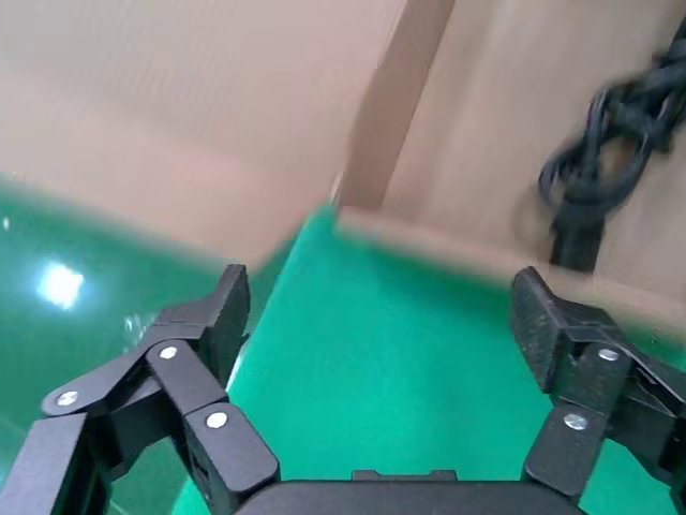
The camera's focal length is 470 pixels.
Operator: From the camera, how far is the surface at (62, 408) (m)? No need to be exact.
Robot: 0.10 m.
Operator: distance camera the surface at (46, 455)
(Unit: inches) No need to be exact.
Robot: 3 in.
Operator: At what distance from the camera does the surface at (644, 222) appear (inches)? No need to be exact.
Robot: 9 in.
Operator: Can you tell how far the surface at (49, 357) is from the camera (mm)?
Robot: 335 mm.
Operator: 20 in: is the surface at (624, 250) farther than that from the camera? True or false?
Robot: False.
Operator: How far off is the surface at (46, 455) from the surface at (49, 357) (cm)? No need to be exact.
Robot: 30 cm.
